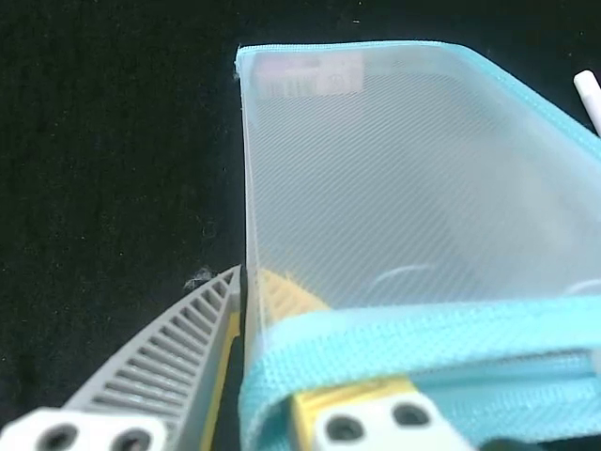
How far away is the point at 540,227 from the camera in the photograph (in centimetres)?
19.7

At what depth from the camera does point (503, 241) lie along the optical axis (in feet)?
0.630

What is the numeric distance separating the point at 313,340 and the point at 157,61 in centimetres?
21.3

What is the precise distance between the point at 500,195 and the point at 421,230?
0.158 ft

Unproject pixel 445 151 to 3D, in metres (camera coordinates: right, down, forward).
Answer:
(0.081, -0.036, 0.225)

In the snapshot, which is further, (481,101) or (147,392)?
(481,101)

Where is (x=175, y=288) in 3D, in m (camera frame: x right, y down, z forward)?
(-0.064, 0.038, 0.238)

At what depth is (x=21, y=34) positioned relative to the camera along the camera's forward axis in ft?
0.796

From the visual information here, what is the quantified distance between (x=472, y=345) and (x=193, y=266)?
0.176 m

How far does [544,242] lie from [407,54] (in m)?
0.133

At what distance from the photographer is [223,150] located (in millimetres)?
247

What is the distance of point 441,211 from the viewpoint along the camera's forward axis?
200 mm

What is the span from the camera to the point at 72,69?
0.799ft

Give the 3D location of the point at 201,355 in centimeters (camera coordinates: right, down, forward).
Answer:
(-2.1, 3.1, 9.9)

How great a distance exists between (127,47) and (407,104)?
16.4cm

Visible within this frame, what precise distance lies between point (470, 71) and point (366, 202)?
0.123m

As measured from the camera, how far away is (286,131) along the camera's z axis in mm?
227

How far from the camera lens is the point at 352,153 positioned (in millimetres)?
221

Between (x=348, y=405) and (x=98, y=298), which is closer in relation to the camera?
(x=348, y=405)

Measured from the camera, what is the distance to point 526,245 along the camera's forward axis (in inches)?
7.50

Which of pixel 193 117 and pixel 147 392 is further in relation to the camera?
pixel 193 117
